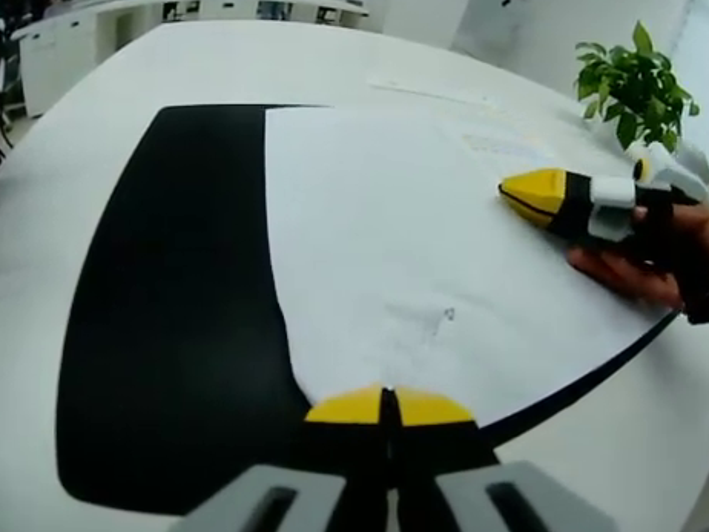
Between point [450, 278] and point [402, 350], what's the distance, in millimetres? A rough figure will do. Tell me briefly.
Around 55 millimeters.
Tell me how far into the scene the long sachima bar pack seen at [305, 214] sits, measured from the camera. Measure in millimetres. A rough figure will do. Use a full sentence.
I'd need a view that shows the long sachima bar pack, and this one doesn't.
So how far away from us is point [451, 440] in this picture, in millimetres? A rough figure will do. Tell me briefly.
Close to 73 millimeters.
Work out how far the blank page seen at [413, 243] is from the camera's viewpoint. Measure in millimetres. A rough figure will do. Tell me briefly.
Its depth is about 187 millimeters.
